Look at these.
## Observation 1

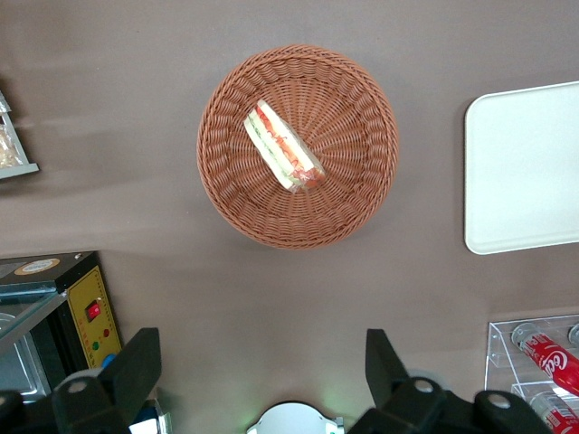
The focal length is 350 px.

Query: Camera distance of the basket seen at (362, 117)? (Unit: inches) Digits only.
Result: 20.9
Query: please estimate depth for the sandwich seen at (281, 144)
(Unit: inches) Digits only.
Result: 18.3
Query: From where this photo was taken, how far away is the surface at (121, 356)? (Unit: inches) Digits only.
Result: 4.8
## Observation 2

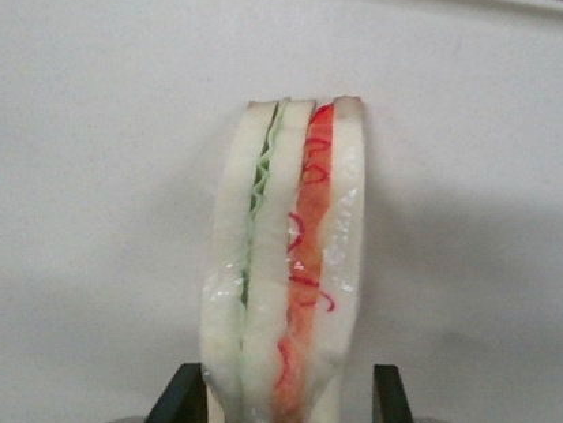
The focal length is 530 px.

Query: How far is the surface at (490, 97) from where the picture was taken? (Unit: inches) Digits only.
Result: 7.9
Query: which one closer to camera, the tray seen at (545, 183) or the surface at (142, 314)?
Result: tray seen at (545, 183)
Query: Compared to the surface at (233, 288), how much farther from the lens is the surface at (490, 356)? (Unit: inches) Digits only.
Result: 2.7
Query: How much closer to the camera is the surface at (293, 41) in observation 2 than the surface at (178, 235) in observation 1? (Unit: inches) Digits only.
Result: 15.7
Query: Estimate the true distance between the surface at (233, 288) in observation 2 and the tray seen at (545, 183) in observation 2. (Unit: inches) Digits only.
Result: 5.3
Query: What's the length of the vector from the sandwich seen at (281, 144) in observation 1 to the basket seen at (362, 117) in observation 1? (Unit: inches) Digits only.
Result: 5.8
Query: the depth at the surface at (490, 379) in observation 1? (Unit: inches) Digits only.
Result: 27.4
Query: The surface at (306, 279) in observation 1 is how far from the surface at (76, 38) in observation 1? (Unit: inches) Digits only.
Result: 20.5
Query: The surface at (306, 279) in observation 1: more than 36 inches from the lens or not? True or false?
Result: false
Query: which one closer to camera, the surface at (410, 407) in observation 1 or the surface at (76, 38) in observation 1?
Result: surface at (410, 407) in observation 1
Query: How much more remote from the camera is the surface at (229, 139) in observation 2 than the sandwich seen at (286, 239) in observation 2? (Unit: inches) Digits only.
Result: 2.4
